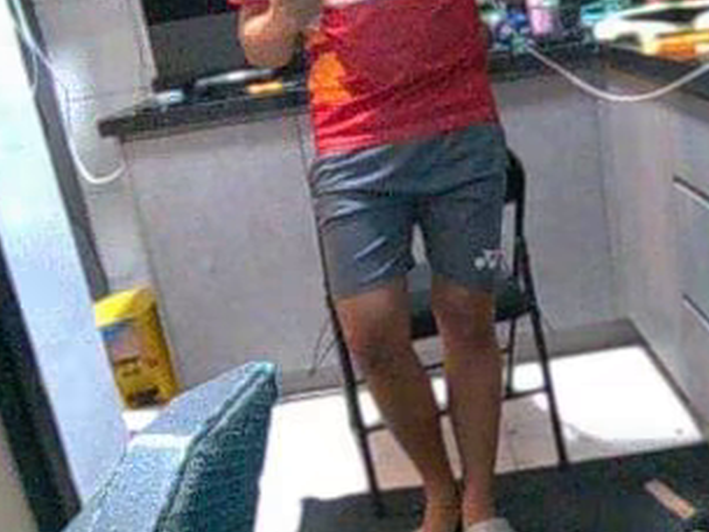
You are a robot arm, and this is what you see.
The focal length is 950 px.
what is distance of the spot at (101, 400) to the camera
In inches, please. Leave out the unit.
49.7

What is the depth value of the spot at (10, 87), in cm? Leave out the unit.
114.6

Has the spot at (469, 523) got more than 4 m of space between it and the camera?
no

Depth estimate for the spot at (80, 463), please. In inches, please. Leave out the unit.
45.9

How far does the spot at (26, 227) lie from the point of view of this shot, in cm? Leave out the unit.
113.0

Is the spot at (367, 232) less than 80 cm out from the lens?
no

